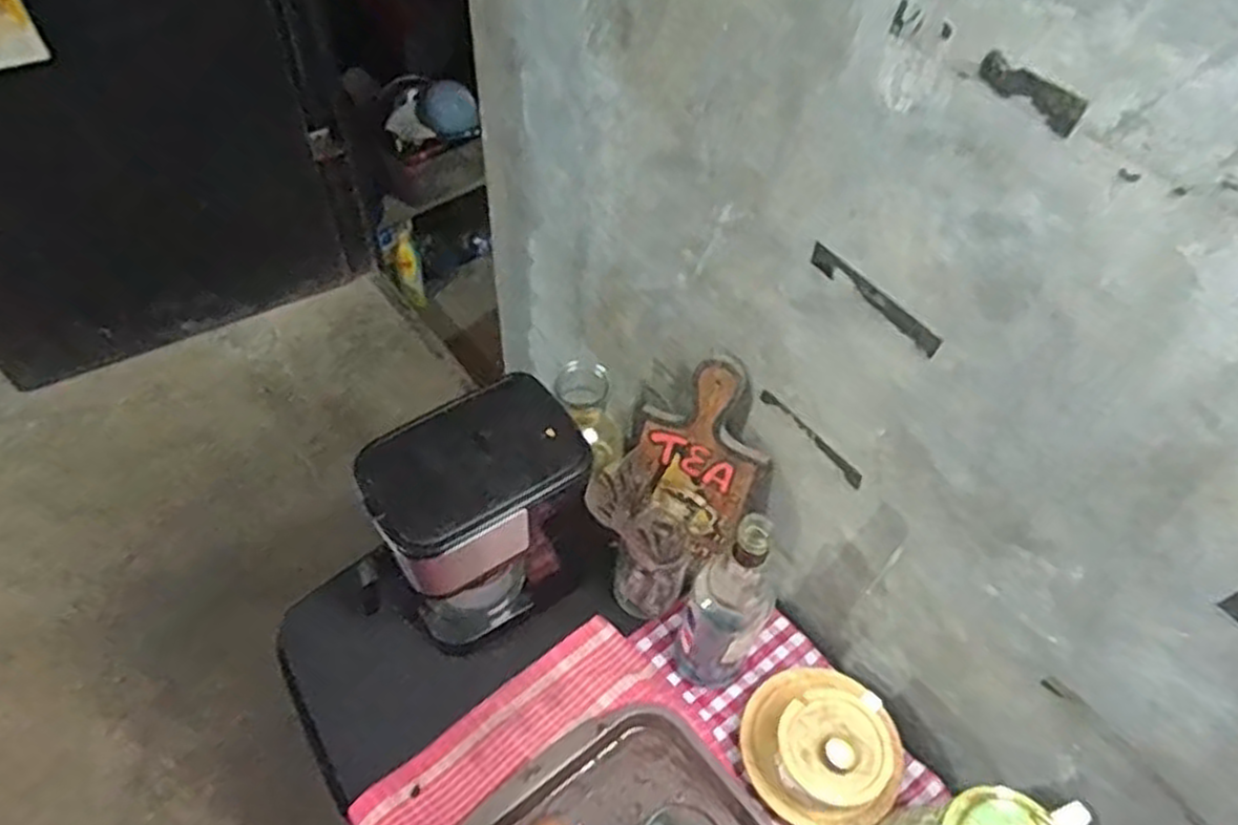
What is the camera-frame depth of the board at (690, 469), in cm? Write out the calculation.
Edges: (643, 387), (719, 552)
Real size across the view ≈ 18.8 cm
Apparent size = √((719 − 643)² + (552 − 387)²) = 182 px
Focal length ≈ 800 px
Depth = focal length × real size ÷ apparent size = 800 × 18.8 ÷ 182 = 82.6 cm
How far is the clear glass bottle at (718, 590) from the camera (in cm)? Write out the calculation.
Edges: (769, 520), (688, 681)
Real size across the view ≈ 17.2 cm
Apparent size = √((769 − 688)² + (681 − 520)²) = 180 px
Depth = focal length × real size ÷ apparent size = 800 × 17.2 ÷ 180 = 76.4 cm
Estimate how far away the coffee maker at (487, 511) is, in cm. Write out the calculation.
Edges: (388, 552), (590, 450)
Real size across the view ≈ 23.0 cm
Apparent size = √((590 − 388)² + (552 − 450)²) = 226 px
Depth = focal length × real size ÷ apparent size = 800 × 23.0 ÷ 226 = 81.4 cm
